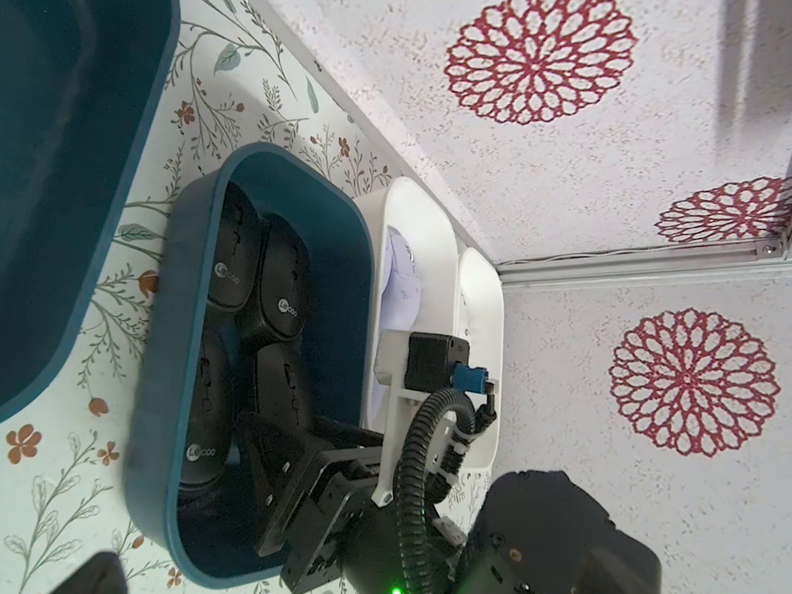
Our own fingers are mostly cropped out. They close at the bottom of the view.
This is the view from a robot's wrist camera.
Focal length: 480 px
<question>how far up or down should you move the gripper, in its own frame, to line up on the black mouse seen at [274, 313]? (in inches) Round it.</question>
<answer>Down by 3 in.</answer>
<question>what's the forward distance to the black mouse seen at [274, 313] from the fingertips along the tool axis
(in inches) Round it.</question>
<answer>10 in.</answer>
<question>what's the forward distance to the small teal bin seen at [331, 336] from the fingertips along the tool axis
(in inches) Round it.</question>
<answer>11 in.</answer>
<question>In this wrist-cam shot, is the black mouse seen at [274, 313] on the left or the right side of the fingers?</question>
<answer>Left.</answer>
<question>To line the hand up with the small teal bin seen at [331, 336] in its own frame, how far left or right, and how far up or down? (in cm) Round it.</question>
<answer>Left by 2 cm and down by 11 cm.</answer>
